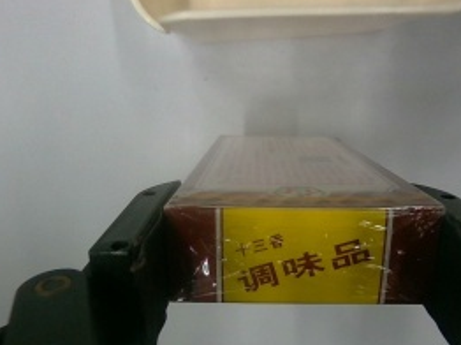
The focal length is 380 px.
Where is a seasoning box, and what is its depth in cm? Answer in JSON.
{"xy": [303, 238], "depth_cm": 7.9}
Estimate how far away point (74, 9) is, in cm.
21.5
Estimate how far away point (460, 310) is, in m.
0.075
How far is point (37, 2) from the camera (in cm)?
21.5
